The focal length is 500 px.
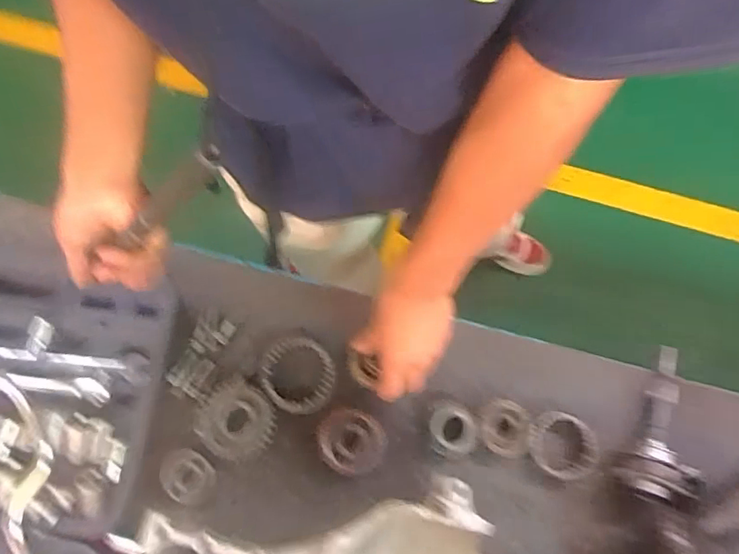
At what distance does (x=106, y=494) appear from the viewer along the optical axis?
52.1 centimetres

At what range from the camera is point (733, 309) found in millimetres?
1338

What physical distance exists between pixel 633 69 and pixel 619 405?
1.414ft

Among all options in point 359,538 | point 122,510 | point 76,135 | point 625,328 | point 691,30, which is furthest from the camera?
point 625,328

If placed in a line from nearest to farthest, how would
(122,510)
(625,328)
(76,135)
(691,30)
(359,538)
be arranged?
(691,30), (76,135), (359,538), (122,510), (625,328)

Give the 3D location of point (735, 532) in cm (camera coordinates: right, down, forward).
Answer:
(31.8, 22.2, 43.6)

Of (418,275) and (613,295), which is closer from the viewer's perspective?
(418,275)

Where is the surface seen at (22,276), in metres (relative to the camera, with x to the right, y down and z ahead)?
(-0.432, 0.000, 0.625)

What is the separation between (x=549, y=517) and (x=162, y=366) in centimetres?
46.1

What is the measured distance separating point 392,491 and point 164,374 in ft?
0.940

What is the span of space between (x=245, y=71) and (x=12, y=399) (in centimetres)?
43.5

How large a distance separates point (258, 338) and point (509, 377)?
0.317 metres

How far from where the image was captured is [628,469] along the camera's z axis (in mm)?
534

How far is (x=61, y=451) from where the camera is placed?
522mm

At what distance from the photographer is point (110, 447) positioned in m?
0.527

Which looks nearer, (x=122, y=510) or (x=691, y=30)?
(x=691, y=30)

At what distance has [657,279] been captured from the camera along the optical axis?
140.7cm

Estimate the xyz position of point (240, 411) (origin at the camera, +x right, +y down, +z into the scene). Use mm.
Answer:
(-142, 148, 553)

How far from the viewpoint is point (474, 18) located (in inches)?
10.55

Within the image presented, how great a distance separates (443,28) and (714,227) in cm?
144.4

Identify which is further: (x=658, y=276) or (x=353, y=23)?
(x=658, y=276)

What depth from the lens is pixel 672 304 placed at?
4.510 ft

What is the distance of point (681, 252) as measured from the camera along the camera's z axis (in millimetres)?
1422
